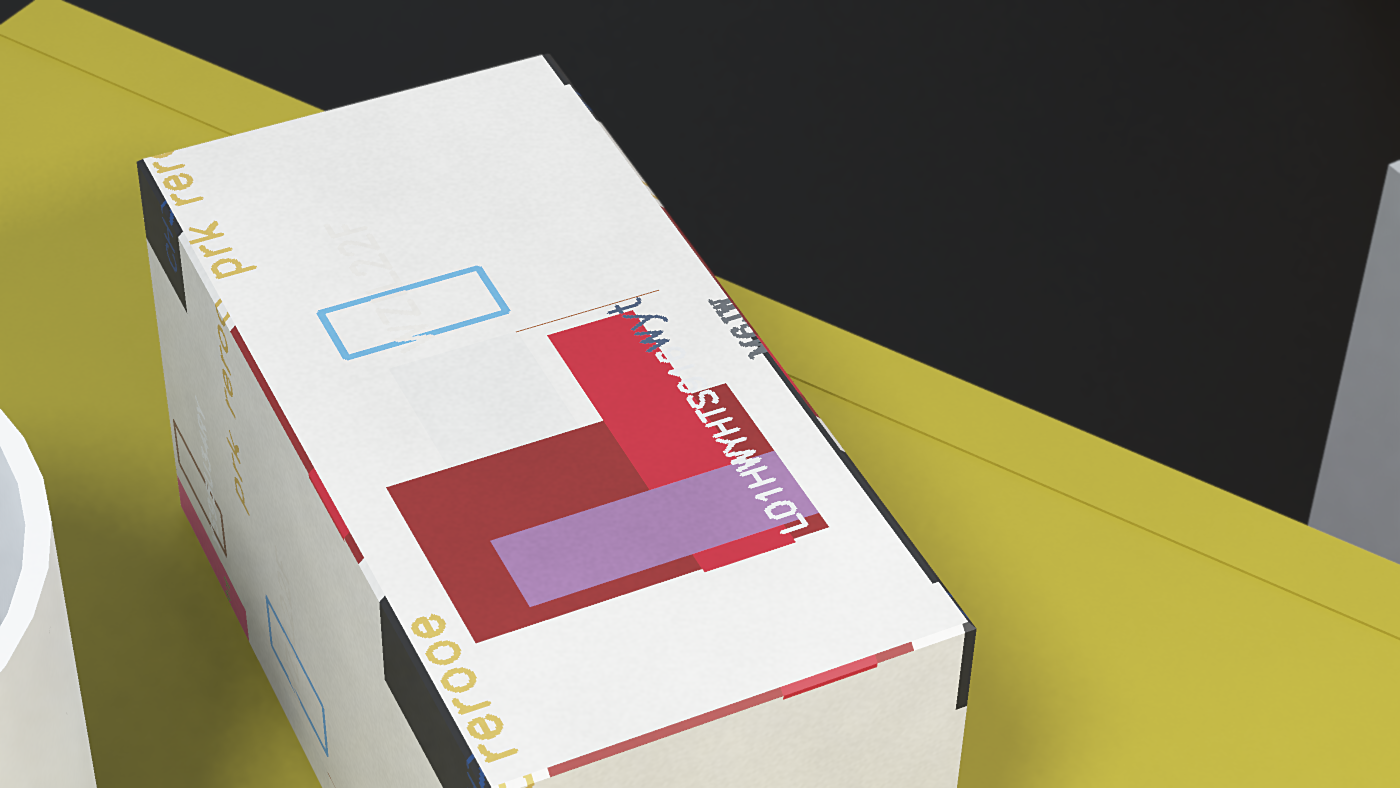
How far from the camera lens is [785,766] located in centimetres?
36.1

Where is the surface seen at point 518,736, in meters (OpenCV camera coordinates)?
(-0.021, 0.039, 0.346)

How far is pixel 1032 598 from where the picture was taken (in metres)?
0.46

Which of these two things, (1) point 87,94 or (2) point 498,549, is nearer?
(2) point 498,549

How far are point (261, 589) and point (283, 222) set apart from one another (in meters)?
0.05

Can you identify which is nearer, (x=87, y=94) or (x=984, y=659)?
(x=984, y=659)

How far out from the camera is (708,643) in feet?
1.17

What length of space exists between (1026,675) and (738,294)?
95mm

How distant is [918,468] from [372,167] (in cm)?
10.8

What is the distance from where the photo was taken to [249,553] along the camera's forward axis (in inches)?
16.88

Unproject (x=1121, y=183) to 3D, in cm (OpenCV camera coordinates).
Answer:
(36.4, -18.2, 260.9)

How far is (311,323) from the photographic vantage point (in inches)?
15.66

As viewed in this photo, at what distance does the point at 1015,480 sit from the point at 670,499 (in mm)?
117

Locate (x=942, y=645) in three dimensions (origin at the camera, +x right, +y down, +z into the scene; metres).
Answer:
(0.029, 0.030, 0.360)

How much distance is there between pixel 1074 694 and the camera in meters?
0.45

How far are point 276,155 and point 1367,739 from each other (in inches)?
7.03

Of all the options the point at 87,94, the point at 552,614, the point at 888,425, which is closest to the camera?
the point at 552,614

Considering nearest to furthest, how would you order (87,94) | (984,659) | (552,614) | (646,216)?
(552,614) → (646,216) → (984,659) → (87,94)

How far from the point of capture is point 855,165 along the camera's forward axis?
8.594 feet

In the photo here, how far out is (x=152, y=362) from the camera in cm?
49.5

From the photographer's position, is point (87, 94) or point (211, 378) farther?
point (87, 94)

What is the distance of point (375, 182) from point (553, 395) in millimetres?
51

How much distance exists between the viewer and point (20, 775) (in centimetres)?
34.9
